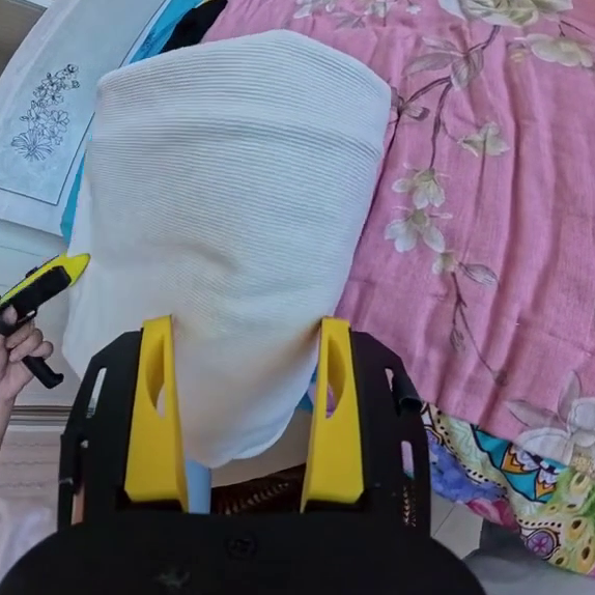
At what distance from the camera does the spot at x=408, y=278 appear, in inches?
It's 7.4 inches away.
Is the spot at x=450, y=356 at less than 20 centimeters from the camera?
yes
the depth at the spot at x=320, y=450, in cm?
It's about 6.7 centimeters away.
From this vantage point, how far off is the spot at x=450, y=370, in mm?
That's 168 millimeters.
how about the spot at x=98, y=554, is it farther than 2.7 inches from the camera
no
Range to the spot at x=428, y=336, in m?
Estimated at 0.178 meters.
